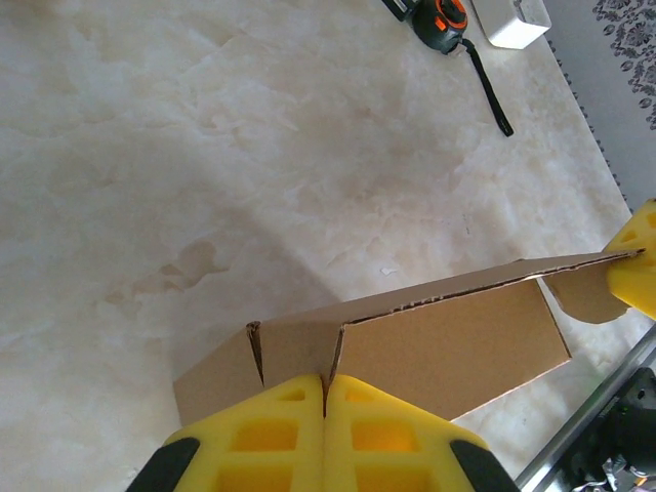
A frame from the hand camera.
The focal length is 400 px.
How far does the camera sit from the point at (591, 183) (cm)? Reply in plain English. The point at (591, 183) has a depth from the camera of 53.6cm.
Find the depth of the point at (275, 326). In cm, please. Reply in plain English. The estimated depth of the point at (275, 326) from the camera is 12.1cm.
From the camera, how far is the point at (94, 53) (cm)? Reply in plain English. The point at (94, 53) lies at roughly 27.9cm from the camera.
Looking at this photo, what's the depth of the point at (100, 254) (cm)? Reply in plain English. The estimated depth of the point at (100, 254) from the camera is 25.0cm.
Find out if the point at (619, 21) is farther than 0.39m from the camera yes
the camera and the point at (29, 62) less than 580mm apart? yes
